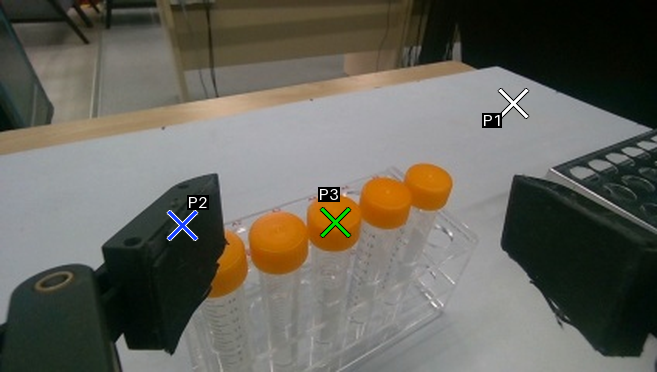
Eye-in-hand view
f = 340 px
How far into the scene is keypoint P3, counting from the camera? 123 mm
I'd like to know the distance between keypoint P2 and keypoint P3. 62 mm
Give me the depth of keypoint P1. 510 mm
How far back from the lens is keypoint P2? 71 mm
